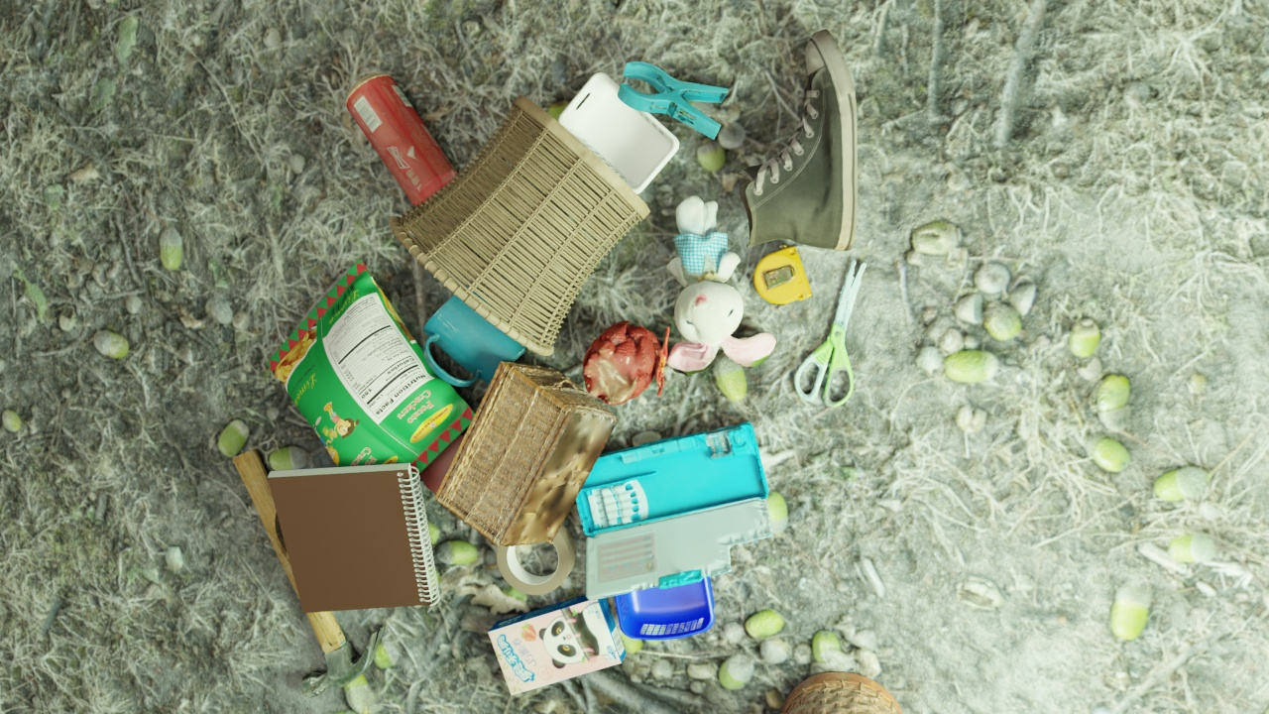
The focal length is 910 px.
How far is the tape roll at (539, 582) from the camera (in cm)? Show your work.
Opposite edges: (501, 574), (574, 551)
True size ≈ 9.5 cm
Size in pixels = √((574 − 501)² + (574 − 551)²) = 77 px
Depth = focal length × true size / size in pixels = 910 × 9.5 / 77 = 112.3 cm
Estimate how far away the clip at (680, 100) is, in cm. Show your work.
Opposite edges: (617, 92), (721, 125)
True size ≈ 12.0 cm
Size in pixels = √((721 − 617)² + (125 − 92)²) = 109 px
Depth = focal length × true size / size in pixels = 910 × 12.0 / 109 = 100.2 cm
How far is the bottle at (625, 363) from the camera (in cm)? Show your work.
Opposite edges: (582, 361), (666, 361)
True size ≈ 9.6 cm
Size in pixels = 666 − 582 = 84 px
Depth = focal length × true size / size in pixels = 910 × 9.6 / 84 = 104.0 cm
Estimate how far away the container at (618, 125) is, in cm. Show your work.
Opposite edges: (577, 93), (662, 170)
True size ≈ 13.2 cm
Size in pixels = √((662 − 577)² + (170 − 93)²) = 115 px
Depth = focal length × true size / size in pixels = 910 × 13.2 / 115 = 104.5 cm
